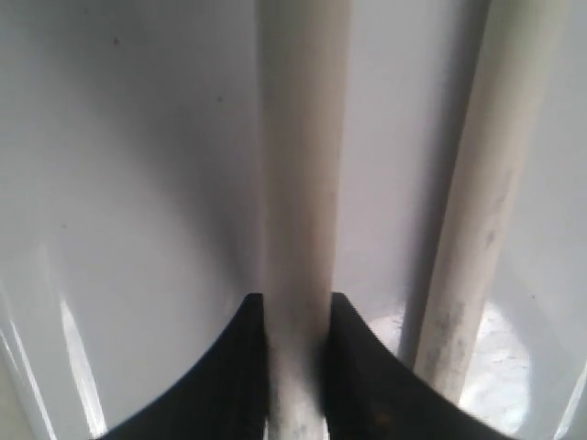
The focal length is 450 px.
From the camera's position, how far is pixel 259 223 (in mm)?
116

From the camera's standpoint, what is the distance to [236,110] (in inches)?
4.04

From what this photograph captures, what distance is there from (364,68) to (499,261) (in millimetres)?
68

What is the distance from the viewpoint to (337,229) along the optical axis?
0.390ft

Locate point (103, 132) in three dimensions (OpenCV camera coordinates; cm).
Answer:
(-4.3, -1.6, 10.3)

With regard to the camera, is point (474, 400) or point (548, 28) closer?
point (548, 28)

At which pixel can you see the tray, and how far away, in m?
[138,184], 0.109 m

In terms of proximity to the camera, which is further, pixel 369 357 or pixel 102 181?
pixel 102 181

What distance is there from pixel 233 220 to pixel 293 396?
44 millimetres

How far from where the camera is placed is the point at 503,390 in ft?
0.496

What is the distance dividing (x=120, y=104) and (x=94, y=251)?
0.133 ft

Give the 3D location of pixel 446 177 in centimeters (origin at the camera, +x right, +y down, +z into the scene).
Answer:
(3.9, -0.6, 11.4)

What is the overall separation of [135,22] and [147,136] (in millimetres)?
24

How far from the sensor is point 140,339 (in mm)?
132

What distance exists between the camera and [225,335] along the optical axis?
3.63 inches

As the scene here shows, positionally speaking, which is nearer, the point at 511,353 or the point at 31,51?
the point at 31,51

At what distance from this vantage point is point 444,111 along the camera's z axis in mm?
106

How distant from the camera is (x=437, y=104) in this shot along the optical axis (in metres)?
0.105
